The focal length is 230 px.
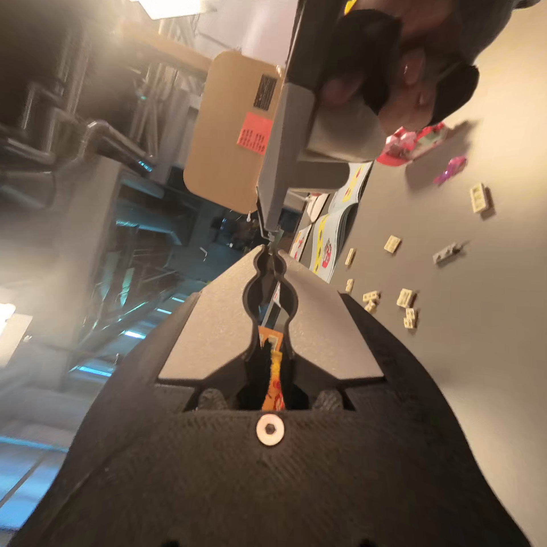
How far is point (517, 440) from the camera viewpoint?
11.2 centimetres

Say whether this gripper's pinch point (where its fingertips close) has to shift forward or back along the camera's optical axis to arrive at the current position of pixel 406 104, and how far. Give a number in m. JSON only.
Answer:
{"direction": "back", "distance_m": 0.018}

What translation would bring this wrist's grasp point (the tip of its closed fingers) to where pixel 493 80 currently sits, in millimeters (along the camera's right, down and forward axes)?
(189, -152, 46)

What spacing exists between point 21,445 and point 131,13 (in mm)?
4776

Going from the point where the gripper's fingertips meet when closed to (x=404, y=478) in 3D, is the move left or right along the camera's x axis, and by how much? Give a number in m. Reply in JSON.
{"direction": "right", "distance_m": 0.025}

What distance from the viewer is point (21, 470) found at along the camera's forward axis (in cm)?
235.2

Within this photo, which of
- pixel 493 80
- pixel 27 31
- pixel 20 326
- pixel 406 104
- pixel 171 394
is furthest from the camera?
pixel 27 31

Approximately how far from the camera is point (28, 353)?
2.700 meters

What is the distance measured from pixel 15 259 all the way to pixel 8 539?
238.2cm

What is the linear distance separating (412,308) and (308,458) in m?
0.191

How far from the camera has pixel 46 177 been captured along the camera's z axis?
222.7 cm

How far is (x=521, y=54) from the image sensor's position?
0.181 m

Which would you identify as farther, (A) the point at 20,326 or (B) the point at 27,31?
(B) the point at 27,31

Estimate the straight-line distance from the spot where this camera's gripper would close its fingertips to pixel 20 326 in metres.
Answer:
1.121

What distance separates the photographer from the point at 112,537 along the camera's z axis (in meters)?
0.037

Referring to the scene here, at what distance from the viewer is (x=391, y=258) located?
0.815ft

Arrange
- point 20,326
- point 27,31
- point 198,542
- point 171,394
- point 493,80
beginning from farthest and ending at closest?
point 27,31 > point 20,326 > point 493,80 > point 171,394 > point 198,542

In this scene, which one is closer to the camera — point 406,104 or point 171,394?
point 171,394

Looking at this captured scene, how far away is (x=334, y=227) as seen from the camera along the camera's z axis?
393 mm

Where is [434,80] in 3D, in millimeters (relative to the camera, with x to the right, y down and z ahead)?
(91, -109, 130)

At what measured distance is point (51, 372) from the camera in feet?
9.266

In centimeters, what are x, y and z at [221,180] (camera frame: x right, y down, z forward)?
(-13.7, -24.7, 61.0)

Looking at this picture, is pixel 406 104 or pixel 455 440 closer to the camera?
pixel 455 440

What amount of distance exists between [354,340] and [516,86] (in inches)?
9.85

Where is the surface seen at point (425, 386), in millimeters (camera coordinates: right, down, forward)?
(42, 31, 63)

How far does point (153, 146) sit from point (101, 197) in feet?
4.220

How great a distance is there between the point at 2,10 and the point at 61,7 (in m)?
0.542
